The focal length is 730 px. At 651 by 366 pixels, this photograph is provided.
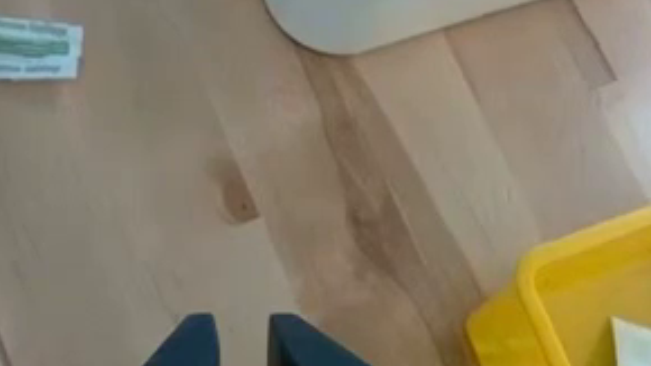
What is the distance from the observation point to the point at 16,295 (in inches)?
7.71

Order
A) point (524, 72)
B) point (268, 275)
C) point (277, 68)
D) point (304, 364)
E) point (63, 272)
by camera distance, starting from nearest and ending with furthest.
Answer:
point (304, 364) < point (63, 272) < point (268, 275) < point (277, 68) < point (524, 72)

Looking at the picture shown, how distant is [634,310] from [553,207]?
4.1 cm

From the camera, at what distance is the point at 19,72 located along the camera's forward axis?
0.705 ft

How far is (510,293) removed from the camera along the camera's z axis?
7.60 inches

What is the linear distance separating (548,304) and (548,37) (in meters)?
0.098

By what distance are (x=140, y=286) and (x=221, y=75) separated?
74mm

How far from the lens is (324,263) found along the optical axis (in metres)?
0.229

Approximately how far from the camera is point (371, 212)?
24.0cm

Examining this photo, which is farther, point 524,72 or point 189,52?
point 524,72

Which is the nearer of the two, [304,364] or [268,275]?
[304,364]

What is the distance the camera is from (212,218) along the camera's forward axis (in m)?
0.222

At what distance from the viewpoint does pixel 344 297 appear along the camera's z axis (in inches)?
8.97

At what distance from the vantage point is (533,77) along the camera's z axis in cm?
27.6

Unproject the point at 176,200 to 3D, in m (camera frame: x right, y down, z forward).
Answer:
(-0.046, 0.005, 0.220)

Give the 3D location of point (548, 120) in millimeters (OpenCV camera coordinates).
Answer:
(75, -21, 272)

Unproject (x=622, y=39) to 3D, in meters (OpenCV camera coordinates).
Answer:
(0.106, -0.052, 0.294)

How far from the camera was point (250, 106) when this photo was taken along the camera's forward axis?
237 mm

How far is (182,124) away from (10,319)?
0.080 metres

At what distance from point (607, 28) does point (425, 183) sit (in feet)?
0.324

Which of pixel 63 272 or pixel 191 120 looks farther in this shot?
pixel 191 120

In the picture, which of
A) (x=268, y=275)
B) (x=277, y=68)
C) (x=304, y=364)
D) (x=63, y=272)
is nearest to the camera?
(x=304, y=364)
